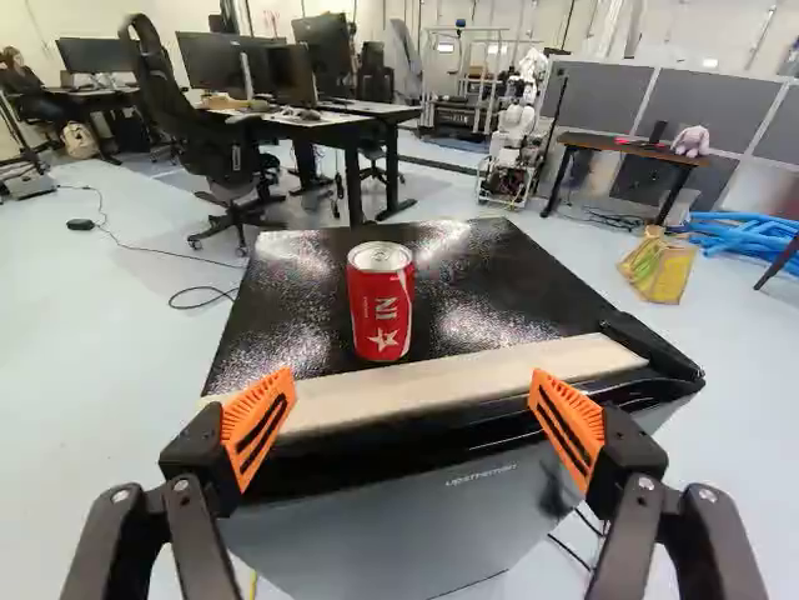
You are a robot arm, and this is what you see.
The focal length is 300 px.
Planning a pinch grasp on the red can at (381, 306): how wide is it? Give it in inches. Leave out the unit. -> 2
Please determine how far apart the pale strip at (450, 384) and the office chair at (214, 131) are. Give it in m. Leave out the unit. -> 1.93
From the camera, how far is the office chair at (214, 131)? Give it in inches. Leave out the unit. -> 60
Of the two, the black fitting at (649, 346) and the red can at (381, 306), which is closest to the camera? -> red can
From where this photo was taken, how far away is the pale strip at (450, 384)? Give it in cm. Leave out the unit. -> 28
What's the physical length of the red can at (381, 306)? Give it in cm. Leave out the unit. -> 12
